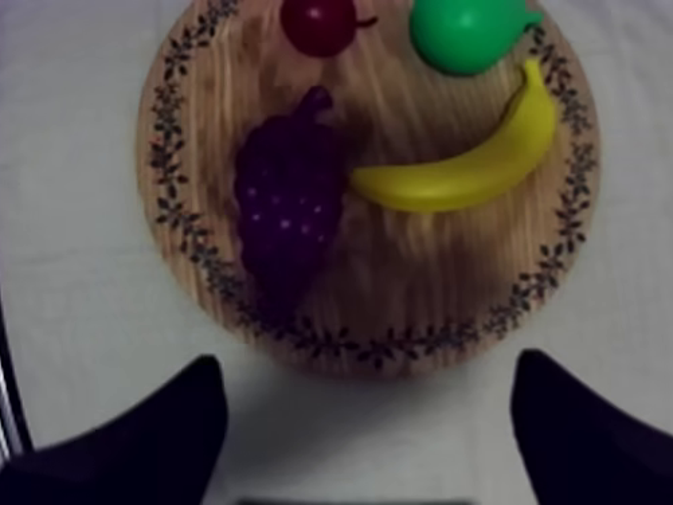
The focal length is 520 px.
the surface at (529, 215) distance to camera: 314 millimeters.
the surface at (469, 408) distance to camera: 321 millimeters.
the surface at (606, 325) distance to camera: 321 millimeters.
the surface at (383, 155) distance to camera: 320 millimeters.
